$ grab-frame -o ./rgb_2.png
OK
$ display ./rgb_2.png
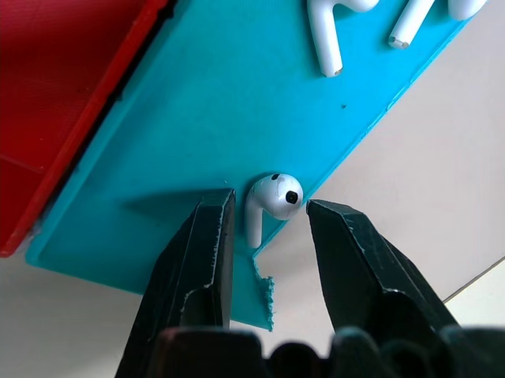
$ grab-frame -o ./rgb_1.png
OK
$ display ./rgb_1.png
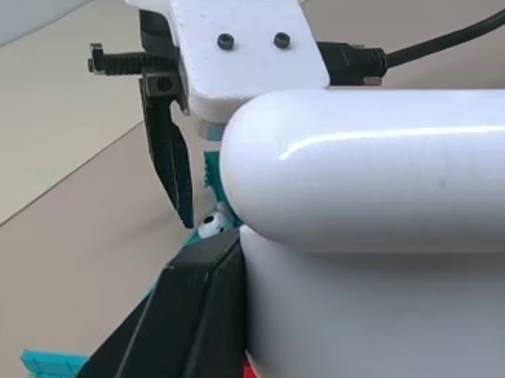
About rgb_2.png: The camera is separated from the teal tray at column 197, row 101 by eight centimetres.
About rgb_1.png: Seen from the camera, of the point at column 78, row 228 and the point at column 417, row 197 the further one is the point at column 78, row 228.
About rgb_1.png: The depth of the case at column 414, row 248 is eight centimetres.
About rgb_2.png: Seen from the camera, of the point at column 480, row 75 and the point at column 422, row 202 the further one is the point at column 422, row 202.
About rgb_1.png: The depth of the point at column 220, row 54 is twenty centimetres.
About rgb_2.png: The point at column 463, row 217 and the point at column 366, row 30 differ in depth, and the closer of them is the point at column 366, row 30.
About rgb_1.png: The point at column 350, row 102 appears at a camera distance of eight centimetres.
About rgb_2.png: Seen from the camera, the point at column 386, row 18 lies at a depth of nine centimetres.
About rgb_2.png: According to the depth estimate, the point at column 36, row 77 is seven centimetres from the camera.
